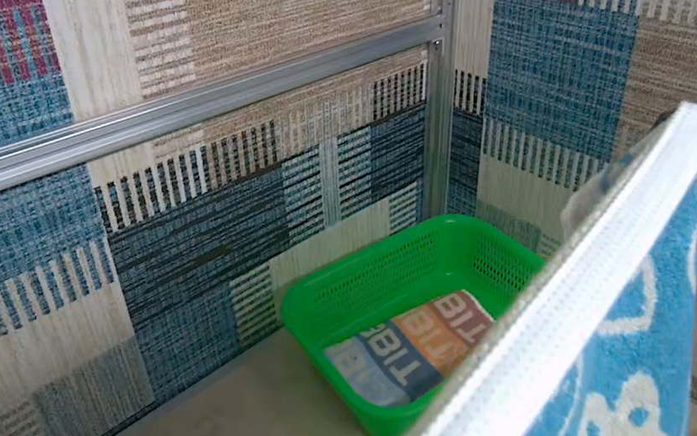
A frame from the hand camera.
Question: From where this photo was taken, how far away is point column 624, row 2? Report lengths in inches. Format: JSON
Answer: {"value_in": 26.9}

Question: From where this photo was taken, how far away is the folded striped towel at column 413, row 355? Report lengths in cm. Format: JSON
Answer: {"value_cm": 80.4}

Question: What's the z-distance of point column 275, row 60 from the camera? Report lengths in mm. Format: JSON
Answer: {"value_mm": 725}

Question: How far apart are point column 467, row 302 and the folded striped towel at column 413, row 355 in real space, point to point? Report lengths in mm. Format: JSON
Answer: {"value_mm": 133}

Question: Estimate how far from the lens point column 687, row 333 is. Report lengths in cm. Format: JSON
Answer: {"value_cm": 15.8}

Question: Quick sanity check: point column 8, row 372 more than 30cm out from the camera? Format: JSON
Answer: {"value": true}

